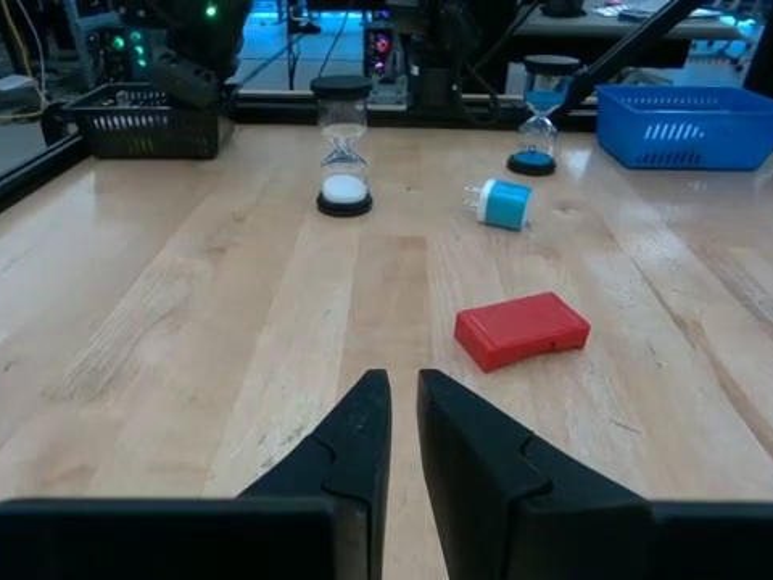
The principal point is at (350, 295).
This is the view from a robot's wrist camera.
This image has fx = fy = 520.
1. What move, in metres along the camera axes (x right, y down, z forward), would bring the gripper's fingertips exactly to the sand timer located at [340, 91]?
(-0.017, -0.165, 0.262)
